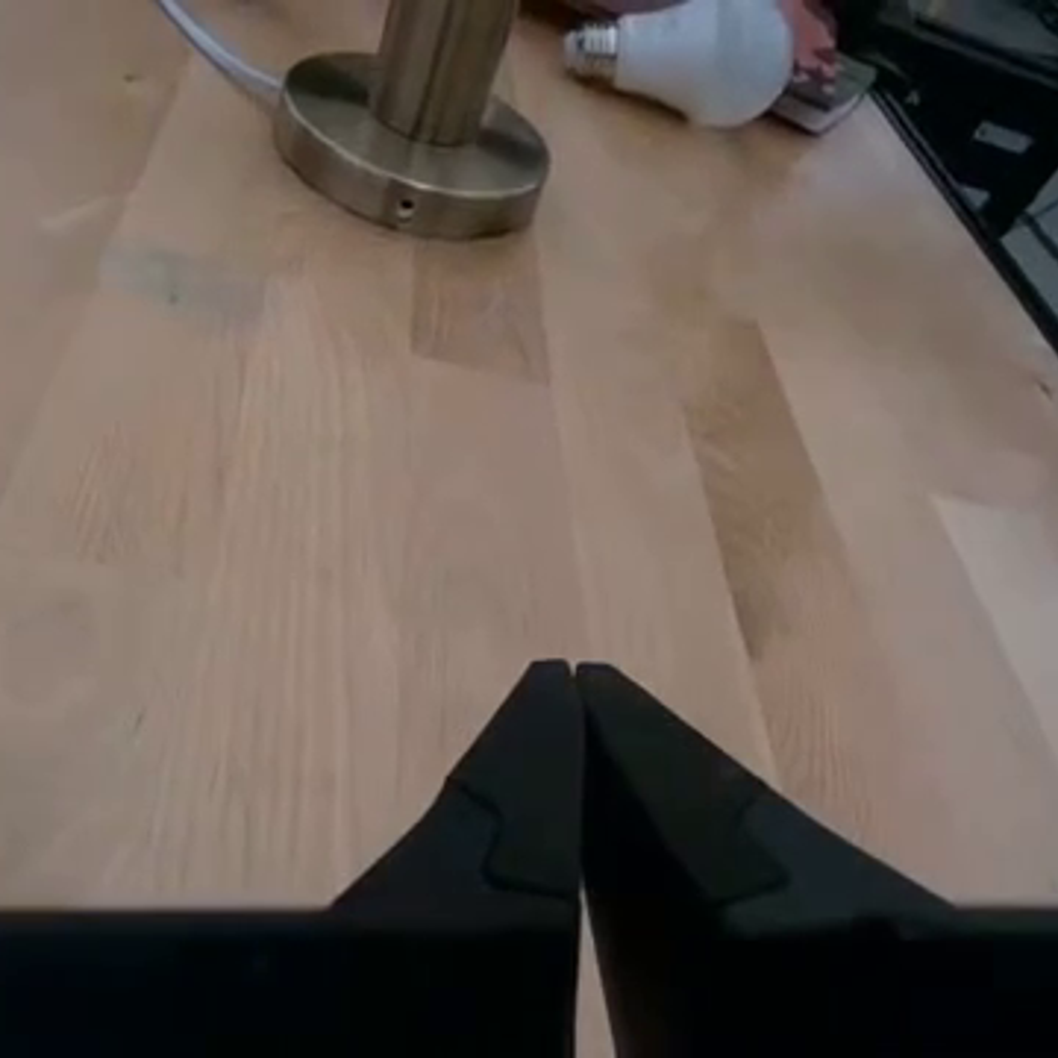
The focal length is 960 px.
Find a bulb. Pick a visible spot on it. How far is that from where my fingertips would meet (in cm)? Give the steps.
Where the fingertips would meet: at (571, 705), depth: about 11.0 cm
Bulb: at (700, 54), depth: about 43.1 cm
Ahead = object depth - fingertip depth = 43.1 - 11.0 = 32.1 cm
Right of the fingertips: about 8.9 cm
Down from the fingertips: about -24.0 cm
Straight-line distance = sqrt(ahead^2 + right^2 + down^2) = sqrt(32.1^2 + 8.9^2 + (-24.0)^2) = 41.1 cm
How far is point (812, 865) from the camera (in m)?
0.062
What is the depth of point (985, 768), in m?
0.232
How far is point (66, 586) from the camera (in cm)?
18.6
